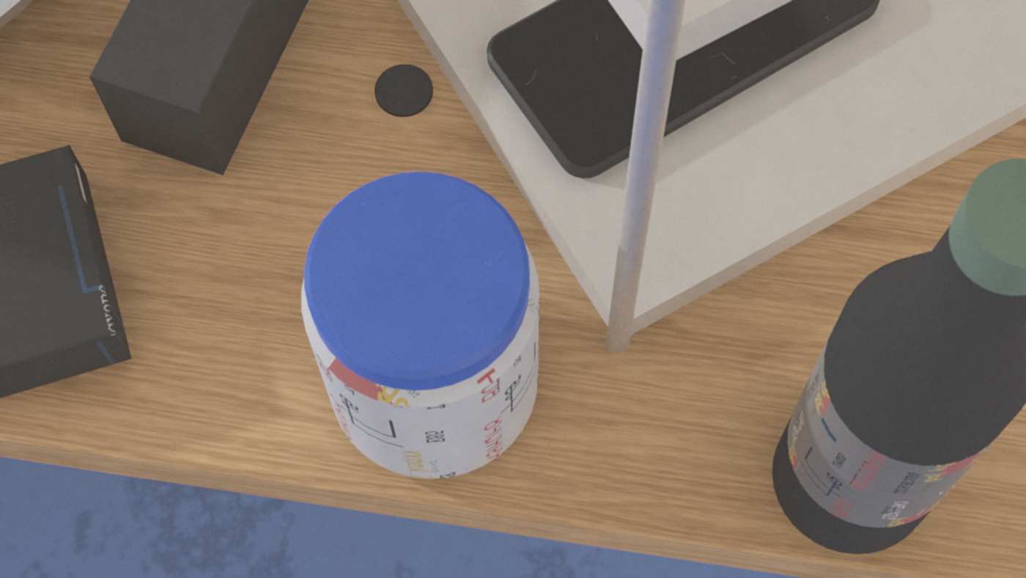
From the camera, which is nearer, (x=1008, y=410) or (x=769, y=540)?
(x=1008, y=410)

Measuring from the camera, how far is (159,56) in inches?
24.28

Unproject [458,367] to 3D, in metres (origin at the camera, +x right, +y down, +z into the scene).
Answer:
(-0.017, 0.025, 0.508)

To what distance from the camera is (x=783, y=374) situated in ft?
2.040

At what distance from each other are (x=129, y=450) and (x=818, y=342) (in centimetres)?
26.9

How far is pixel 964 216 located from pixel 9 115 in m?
0.426

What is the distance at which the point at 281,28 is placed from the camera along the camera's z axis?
2.187 ft

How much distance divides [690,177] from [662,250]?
1.33 inches

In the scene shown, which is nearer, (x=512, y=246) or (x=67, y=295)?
(x=512, y=246)

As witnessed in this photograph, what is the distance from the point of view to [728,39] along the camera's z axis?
0.651 m

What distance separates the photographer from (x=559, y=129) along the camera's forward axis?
0.635 metres

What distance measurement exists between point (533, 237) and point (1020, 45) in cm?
21.6

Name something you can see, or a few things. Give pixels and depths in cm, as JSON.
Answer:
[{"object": "jar", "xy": [424, 323], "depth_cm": 51.3}, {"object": "coin", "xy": [404, 90], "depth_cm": 67.0}]

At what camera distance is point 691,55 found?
64.8 centimetres

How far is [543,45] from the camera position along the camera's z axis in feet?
2.134

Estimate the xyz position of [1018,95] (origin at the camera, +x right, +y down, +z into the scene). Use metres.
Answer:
(0.205, -0.078, 0.649)

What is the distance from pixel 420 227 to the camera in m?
0.526

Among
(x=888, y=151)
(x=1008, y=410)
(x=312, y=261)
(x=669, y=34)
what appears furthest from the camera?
(x=888, y=151)
